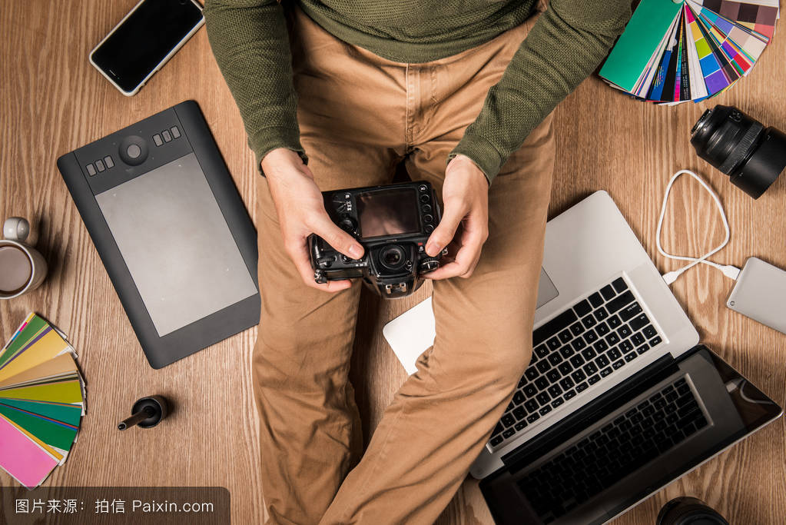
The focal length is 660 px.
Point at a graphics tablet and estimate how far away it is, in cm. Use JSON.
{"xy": [168, 230], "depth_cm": 96.6}
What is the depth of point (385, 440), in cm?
87.4
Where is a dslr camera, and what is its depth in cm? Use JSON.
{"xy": [380, 237], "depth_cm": 72.7}
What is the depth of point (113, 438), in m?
0.977
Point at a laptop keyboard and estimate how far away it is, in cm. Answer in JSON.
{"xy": [577, 354], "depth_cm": 92.2}
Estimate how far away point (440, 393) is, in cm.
87.0
